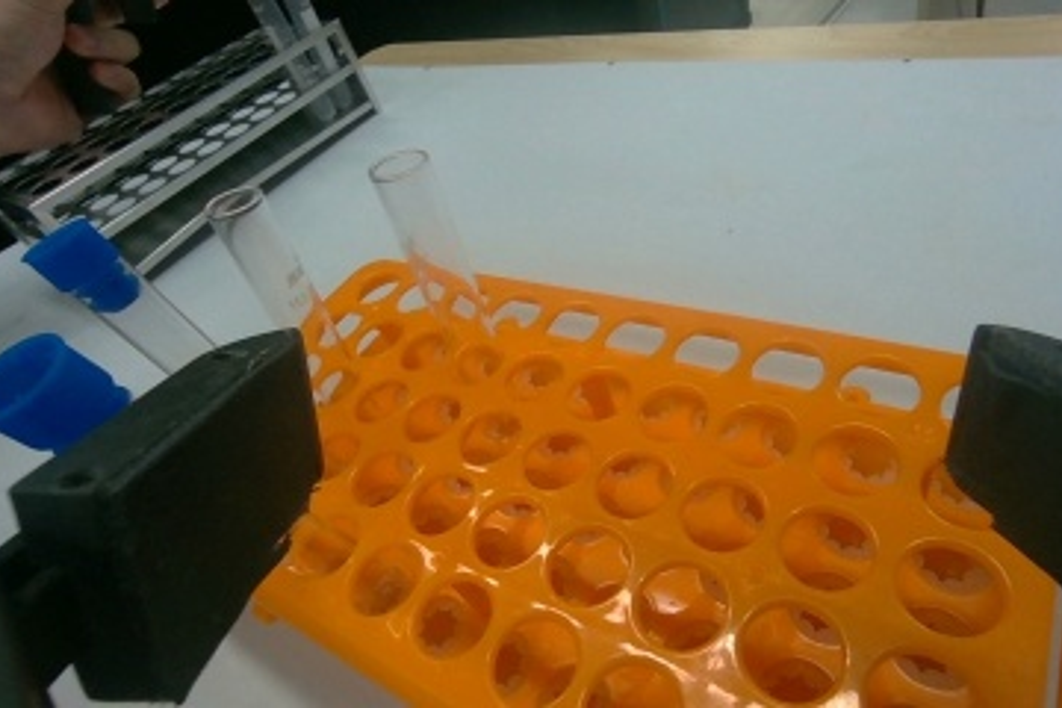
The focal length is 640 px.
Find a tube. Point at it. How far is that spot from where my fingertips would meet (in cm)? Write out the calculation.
Where the fingertips would meet: at (636, 391), depth ≈ 11.2 cm
Tube: at (402, 172), depth ≈ 15.1 cm
Ahead = object depth - fingertip depth = 15.1 - 11.2 = 3.9 cm
Right of the fingertips ≈ -5.2 cm
Down from the fingertips ≈ -4.9 cm
Distance = sqrt(ahead^2 + right^2 + down^2) = sqrt(3.9^2 + (-5.2)^2 + (-4.9)^2) = 8.1 cm
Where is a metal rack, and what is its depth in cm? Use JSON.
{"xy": [258, 104], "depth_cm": 45.2}
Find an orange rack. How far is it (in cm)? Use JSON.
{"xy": [641, 514], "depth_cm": 14.9}
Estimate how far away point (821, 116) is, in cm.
34.0
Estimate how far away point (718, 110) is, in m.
0.376
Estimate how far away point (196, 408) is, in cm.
6.7
